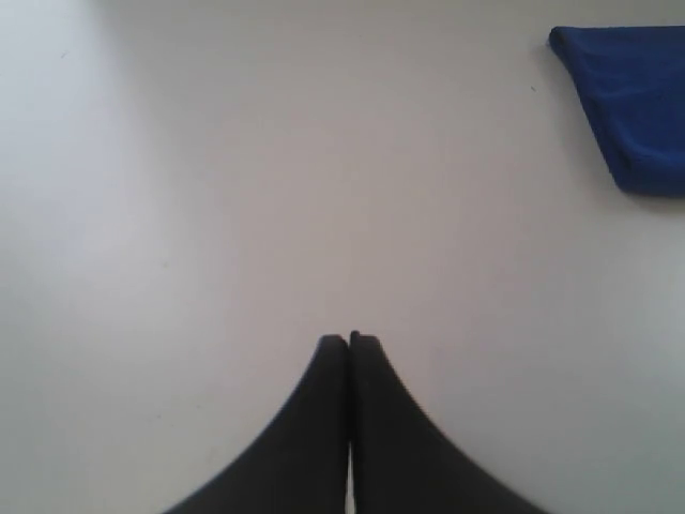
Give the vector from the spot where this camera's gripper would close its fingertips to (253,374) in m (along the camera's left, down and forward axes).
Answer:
(0.041, 0.031, 0.115)

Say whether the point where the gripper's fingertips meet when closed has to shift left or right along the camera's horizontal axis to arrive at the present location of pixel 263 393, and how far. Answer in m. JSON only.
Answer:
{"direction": "left", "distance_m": 0.035}

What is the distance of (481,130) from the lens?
14.00 inches

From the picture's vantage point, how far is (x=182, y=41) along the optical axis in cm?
44.9

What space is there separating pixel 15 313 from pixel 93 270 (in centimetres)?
3.9

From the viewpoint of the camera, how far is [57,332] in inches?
9.90

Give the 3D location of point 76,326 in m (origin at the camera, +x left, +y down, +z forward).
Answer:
(0.126, 0.044, 0.254)

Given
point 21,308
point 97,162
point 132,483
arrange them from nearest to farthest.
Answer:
point 132,483, point 21,308, point 97,162

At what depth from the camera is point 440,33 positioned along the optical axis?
45.1 centimetres

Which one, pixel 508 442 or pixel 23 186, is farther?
pixel 23 186

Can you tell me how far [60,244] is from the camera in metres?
0.289

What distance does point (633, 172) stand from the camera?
303mm

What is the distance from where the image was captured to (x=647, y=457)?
0.684ft

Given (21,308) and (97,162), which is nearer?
(21,308)

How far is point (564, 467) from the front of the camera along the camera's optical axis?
0.206 metres

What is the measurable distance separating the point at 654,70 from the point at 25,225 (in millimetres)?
417

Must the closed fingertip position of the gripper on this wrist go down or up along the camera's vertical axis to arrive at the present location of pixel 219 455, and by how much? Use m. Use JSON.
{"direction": "down", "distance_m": 0.056}

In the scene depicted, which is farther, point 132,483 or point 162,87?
point 162,87

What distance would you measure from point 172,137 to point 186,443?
21.1cm

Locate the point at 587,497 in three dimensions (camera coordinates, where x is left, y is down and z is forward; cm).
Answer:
(-9.2, 9.8, 19.9)

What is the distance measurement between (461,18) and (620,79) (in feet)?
0.516

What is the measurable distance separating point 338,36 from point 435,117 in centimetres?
13.8

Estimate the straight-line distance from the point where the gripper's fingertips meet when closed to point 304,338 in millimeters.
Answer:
130

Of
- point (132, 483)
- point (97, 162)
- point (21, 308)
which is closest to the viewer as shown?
point (132, 483)

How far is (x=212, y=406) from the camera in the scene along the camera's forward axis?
0.738ft

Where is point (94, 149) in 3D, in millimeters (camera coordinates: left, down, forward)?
(161, -55, 347)

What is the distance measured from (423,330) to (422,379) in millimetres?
26
